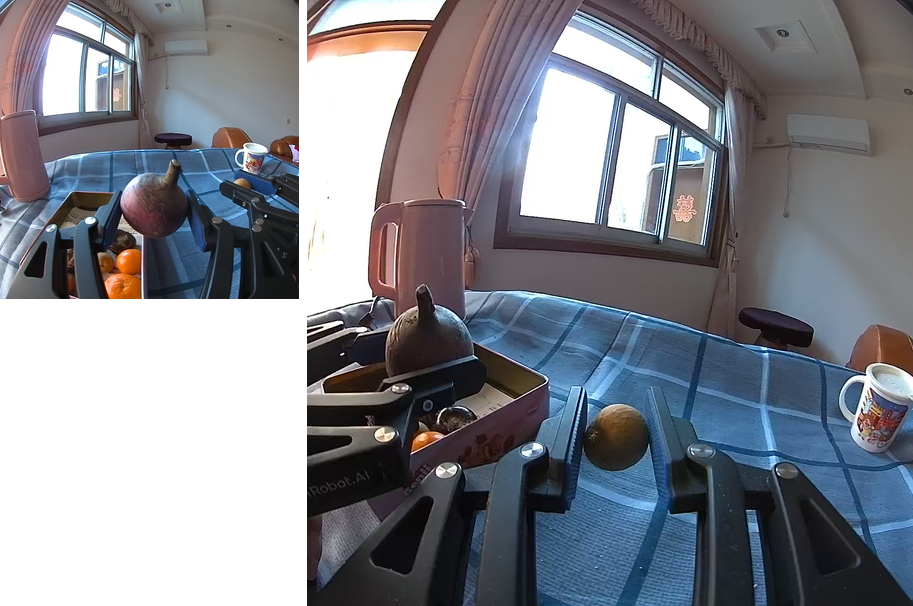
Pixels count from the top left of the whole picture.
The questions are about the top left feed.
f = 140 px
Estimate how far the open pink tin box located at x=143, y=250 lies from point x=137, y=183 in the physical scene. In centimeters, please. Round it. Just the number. 9
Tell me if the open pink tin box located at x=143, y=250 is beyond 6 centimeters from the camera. Yes.
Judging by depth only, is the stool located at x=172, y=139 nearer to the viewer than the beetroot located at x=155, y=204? No.
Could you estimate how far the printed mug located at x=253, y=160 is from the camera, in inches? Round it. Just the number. 15
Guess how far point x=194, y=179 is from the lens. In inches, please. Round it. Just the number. 15
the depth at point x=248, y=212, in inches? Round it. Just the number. 4
